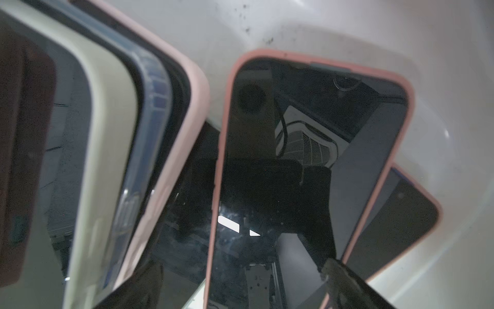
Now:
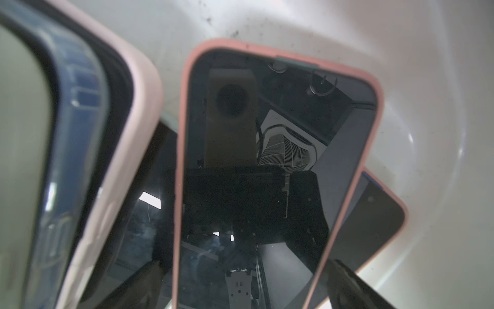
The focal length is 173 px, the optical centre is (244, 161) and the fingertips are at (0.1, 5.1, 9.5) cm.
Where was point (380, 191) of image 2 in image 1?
[412, 188]
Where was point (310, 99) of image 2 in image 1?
[334, 95]
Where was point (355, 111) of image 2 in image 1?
[382, 105]
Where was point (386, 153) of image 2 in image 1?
[418, 150]
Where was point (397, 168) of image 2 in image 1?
[431, 165]
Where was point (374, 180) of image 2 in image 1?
[405, 177]
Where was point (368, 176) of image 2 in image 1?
[399, 173]
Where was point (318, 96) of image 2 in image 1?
[342, 91]
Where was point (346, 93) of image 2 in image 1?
[372, 86]
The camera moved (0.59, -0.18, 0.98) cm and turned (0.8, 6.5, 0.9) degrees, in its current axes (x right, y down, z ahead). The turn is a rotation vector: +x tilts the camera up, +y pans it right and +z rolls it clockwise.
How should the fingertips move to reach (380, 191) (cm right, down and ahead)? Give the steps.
Same point in image 1: (412, 188)
Lens distortion: small
Corrected for the turn = (412, 188) rotated by (-0.8, -6.5, -0.9) degrees = (378, 186)
Parallax in y = 186 − 191 = -5 px, too small to triangulate
Depth by eye ≈ 10.1 cm
Right of the camera ≈ 8.0 cm
Down from the camera ≈ 1.6 cm
From the fingertips = (right, down, depth) − fingertips = (8.0, 1.6, 10.1) − (0.1, 5.1, 9.5) = (7.9, -3.5, 0.6) cm
Between the fingers? no
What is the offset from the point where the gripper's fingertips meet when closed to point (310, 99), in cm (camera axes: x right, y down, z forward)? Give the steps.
Same point in image 1: (334, 95)
Lens distortion: small
Corrected for the turn = (334, 95) rotated by (-0.8, -6.5, -0.9) degrees = (309, 100)
Parallax in x = 309 − 310 = -1 px, too small to triangulate
Depth by eye ≈ 7.5 cm
Right of the camera ≈ 2.9 cm
Down from the camera ≈ -2.5 cm
From the fingertips = (right, down, depth) − fingertips = (2.9, -2.5, 7.5) − (0.1, 5.1, 9.5) = (2.8, -7.6, -2.0) cm
Between the fingers? no
